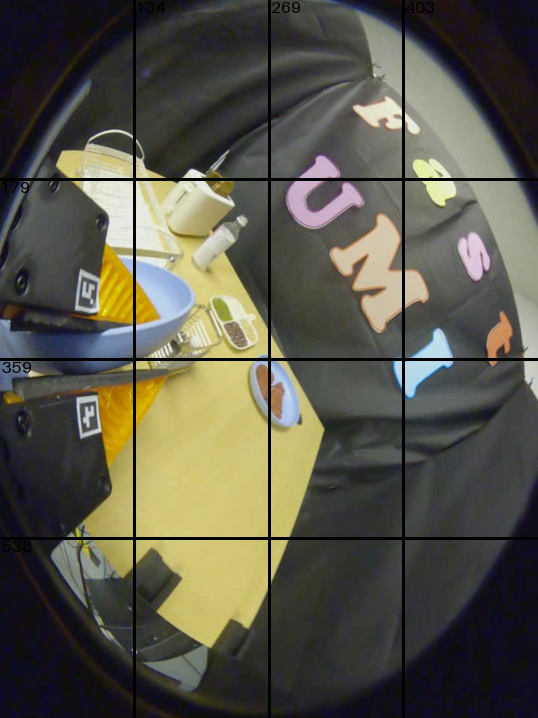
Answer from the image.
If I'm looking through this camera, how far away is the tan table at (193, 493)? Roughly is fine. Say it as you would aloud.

three hundred six millimetres

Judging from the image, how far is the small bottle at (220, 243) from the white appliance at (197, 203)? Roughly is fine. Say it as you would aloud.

one hundred thirty-six millimetres

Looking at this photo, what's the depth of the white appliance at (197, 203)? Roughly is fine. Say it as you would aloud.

five hundred sixteen millimetres

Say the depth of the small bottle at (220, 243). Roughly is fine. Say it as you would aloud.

five hundred fifty-eight millimetres

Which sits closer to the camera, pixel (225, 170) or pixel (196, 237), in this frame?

pixel (196, 237)

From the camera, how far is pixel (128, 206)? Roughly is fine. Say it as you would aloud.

four hundred four millimetres

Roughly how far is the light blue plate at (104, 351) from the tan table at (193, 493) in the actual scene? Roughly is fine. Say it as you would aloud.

three hundred six millimetres

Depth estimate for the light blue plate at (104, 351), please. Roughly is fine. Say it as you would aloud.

eighty-one millimetres

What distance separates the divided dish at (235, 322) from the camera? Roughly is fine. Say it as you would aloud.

six hundred thirty-seven millimetres

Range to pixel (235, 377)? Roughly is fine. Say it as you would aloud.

five hundred fifty-two millimetres

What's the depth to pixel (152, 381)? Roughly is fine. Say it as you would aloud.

one hundred eighteen millimetres

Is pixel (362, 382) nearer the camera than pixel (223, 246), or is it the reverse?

pixel (223, 246)

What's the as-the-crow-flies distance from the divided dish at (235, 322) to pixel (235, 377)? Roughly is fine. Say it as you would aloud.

one hundred sixty-two millimetres

